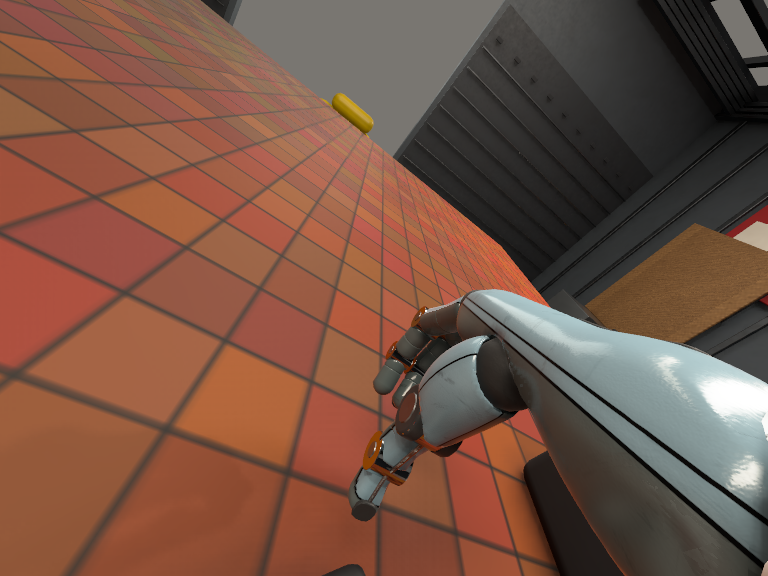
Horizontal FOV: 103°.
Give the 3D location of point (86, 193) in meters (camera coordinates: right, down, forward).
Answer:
(-0.265, -0.084, 0.271)

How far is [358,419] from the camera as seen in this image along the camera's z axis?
282 mm

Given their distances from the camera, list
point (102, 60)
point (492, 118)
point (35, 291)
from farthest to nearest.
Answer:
point (492, 118) → point (102, 60) → point (35, 291)

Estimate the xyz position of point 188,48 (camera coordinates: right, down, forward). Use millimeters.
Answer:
(-516, -632, 804)

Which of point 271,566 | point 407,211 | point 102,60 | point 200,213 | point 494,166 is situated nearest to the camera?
point 271,566

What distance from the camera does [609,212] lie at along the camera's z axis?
4860mm

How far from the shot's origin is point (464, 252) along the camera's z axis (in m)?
1.20

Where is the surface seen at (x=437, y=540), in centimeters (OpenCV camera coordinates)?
(4.3, 20.3, 24.5)

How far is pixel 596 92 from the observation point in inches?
158.52

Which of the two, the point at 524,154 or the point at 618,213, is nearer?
the point at 524,154

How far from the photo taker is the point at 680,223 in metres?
3.88

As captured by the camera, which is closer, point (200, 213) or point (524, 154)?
point (200, 213)

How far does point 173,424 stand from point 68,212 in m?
0.20

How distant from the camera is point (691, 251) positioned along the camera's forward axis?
348.2cm

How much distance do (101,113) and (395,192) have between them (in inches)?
36.15

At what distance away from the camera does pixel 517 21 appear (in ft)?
11.96

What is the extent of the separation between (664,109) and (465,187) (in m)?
2.76

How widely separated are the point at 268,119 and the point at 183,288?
70.8cm

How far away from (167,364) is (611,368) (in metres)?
0.25

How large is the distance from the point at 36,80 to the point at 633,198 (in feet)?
20.14

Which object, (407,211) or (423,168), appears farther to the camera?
(423,168)

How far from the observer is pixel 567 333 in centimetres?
8.0

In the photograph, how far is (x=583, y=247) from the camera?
4.96m
